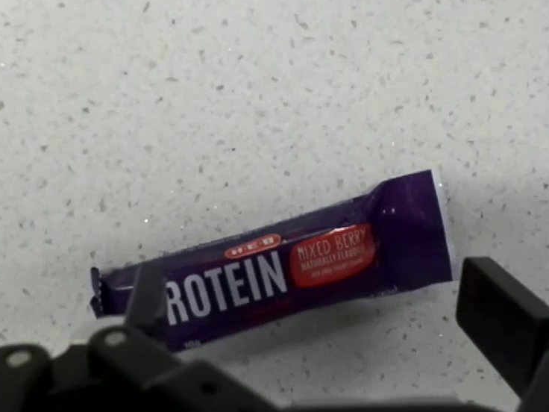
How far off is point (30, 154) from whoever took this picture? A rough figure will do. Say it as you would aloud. twenty centimetres
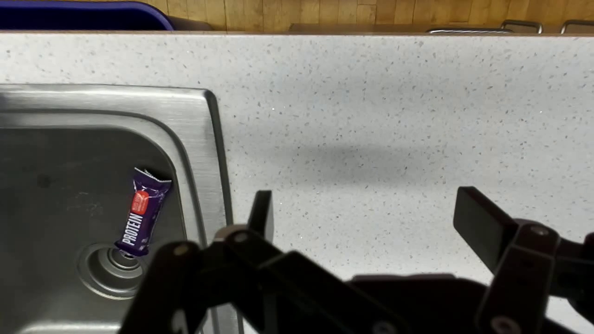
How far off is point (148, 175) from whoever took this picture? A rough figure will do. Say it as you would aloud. forty-five centimetres
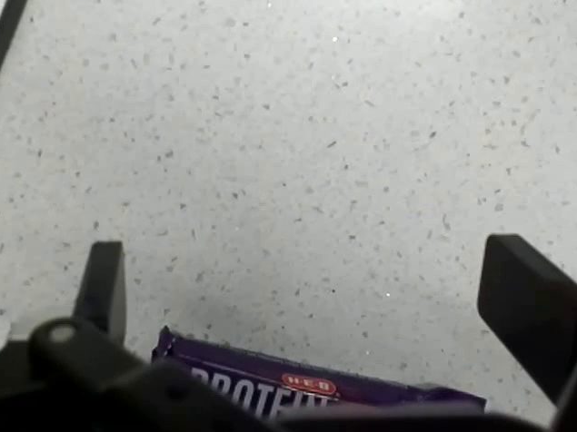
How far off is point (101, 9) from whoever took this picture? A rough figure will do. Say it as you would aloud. twenty-four centimetres
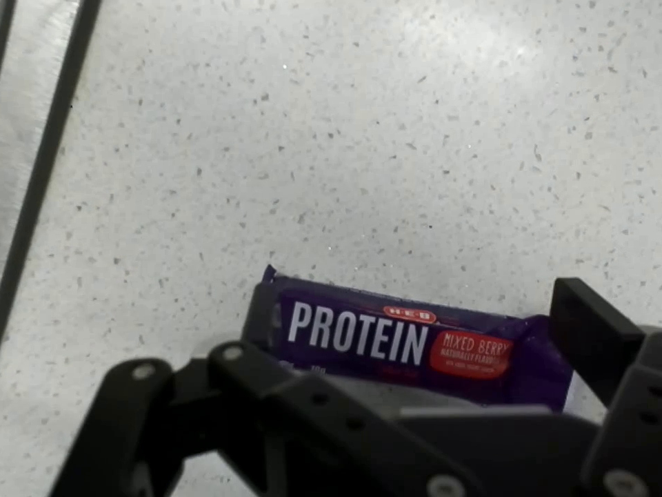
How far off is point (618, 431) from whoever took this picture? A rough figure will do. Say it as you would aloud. eight centimetres
